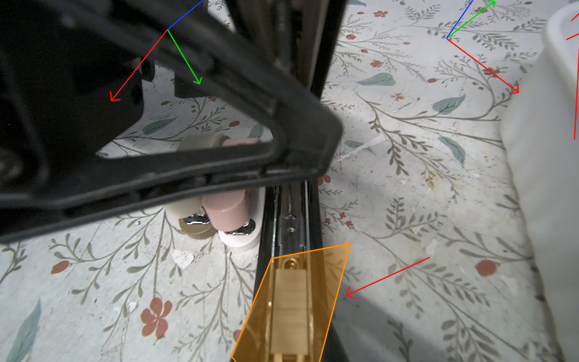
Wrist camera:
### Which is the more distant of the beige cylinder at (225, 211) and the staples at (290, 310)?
the beige cylinder

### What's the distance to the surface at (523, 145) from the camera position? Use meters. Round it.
0.13 m

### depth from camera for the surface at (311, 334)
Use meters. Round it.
0.07 m

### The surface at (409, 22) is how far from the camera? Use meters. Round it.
0.26 m

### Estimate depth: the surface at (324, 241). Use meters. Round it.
0.14 m

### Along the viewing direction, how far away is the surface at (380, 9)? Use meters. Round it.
0.29 m

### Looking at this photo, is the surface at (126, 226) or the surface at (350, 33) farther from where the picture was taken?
the surface at (350, 33)

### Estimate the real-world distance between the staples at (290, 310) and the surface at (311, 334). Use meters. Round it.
0.01 m

